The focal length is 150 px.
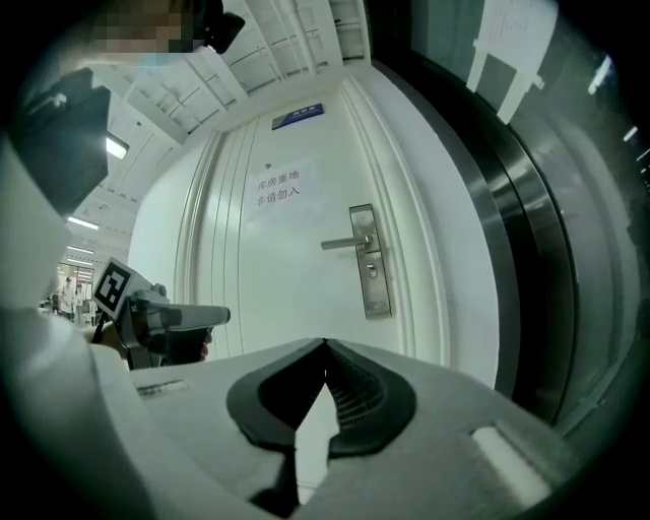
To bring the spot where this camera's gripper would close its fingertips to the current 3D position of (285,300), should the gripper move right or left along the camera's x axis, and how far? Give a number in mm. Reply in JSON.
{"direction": "left", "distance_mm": 120}

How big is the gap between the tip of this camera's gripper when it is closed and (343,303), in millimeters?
324

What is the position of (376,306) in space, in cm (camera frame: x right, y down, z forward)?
(13.2, 12.8, 38.8)

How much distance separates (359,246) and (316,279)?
15.8cm

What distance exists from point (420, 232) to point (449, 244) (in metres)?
0.089

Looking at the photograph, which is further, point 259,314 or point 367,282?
point 259,314

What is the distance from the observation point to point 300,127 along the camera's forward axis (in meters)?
0.593

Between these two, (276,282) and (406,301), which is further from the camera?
(276,282)

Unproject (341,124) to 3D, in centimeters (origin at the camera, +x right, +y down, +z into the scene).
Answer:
(6.6, -58.6, 54.1)

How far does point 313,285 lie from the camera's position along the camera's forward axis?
0.446 metres

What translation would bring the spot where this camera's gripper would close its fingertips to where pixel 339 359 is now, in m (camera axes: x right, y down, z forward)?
(0.015, 0.011, -0.020)

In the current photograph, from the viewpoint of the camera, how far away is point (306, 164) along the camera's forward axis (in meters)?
0.534

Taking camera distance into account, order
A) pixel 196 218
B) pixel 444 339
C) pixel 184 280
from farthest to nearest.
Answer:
pixel 196 218, pixel 184 280, pixel 444 339

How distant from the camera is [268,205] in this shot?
53.7cm

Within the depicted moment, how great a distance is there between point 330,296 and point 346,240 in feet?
0.544

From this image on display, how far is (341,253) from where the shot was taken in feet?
1.455

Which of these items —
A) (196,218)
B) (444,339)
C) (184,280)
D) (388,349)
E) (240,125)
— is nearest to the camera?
(444,339)

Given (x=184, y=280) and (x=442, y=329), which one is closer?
(x=442, y=329)

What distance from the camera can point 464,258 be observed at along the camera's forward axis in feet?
1.054

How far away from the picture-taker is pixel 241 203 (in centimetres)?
57.7

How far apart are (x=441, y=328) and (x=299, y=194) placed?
583mm

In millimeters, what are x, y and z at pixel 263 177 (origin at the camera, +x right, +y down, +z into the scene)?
(-266, -342, 574)

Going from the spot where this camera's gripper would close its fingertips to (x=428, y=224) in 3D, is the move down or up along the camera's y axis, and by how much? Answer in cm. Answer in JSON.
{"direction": "up", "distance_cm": 13.9}

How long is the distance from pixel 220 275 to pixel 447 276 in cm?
75.4

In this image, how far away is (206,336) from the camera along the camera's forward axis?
0.160 meters

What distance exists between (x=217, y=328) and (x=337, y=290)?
507 millimetres

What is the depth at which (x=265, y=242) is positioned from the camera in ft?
1.676
